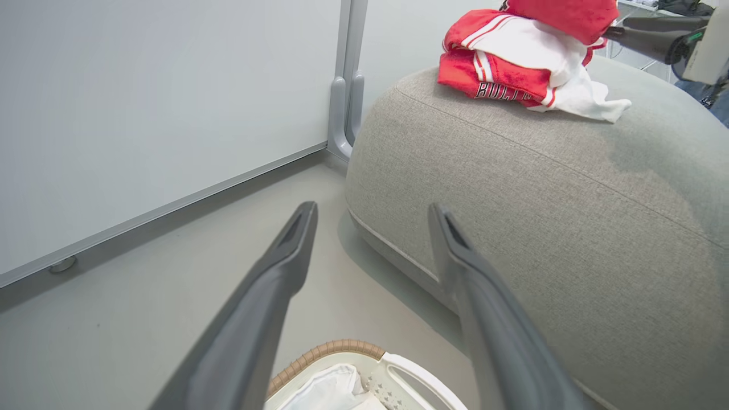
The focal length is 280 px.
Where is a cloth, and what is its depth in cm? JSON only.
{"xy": [512, 58], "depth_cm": 30.4}
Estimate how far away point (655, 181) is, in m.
0.255
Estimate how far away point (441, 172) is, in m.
0.329
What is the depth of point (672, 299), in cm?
23.4
